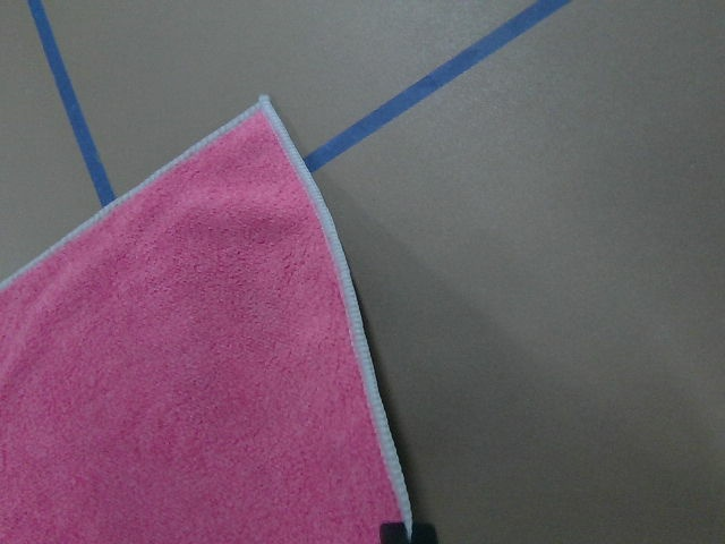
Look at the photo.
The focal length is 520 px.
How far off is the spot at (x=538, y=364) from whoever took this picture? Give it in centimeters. Estimated at 22.3 centimeters.
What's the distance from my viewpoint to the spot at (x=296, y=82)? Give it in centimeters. It's roughly 29.5 centimeters from the lens.
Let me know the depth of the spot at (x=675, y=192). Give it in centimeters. 22.3 centimeters, roughly.
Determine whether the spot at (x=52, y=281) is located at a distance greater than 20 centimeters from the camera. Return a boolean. true
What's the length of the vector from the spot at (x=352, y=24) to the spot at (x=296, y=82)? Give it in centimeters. It comes to 4.5 centimeters.
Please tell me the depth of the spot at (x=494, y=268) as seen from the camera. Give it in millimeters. I'd estimate 238 millimeters.
